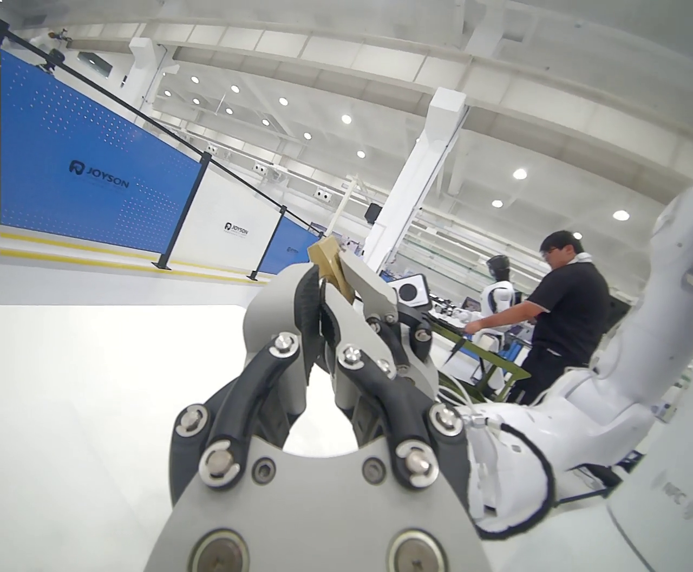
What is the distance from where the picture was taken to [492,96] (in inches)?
144.50

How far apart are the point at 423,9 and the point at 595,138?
10.471 ft

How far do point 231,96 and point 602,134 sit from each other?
7872 millimetres

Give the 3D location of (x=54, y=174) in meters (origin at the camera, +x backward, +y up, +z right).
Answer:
(-1.505, 0.730, -1.738)

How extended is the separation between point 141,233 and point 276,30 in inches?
211.27

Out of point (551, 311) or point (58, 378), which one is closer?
point (58, 378)

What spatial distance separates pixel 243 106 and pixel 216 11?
2087 mm

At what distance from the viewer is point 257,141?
7274 mm

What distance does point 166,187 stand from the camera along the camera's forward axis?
212.0cm

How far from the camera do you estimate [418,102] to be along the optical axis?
15.613ft

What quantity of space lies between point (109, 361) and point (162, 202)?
2.28 m

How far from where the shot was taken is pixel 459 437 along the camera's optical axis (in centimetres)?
7.7

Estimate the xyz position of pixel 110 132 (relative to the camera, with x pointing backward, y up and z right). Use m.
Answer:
(-1.647, 1.063, -1.479)

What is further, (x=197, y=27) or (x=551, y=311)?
(x=197, y=27)

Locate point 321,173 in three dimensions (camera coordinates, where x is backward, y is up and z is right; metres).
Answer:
(-7.129, 3.216, -0.174)

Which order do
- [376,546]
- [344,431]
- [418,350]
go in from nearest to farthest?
[376,546] → [418,350] → [344,431]

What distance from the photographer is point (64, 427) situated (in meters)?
0.24

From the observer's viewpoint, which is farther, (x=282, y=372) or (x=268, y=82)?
(x=268, y=82)

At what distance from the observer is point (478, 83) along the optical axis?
372.5 centimetres

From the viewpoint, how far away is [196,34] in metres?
5.24

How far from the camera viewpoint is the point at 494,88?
3.65 metres

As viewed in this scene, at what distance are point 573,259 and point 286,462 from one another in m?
2.14

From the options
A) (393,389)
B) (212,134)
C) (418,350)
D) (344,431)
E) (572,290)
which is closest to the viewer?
(393,389)
